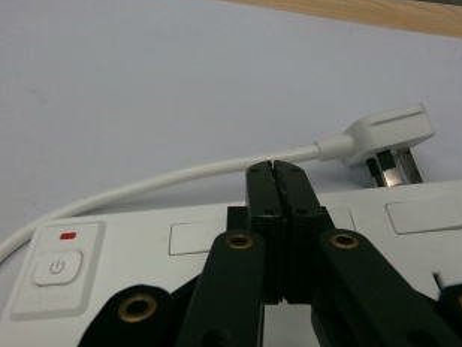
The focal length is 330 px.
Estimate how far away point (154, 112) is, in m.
0.220
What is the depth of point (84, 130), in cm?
21.6
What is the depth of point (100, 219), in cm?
14.0
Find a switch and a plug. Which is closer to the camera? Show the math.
Switch: at (57, 271), depth ≈ 12.5 cm
Plug: at (383, 135), depth ≈ 14.5 cm
Comparison: 12.5 < 14.5
Answer: switch
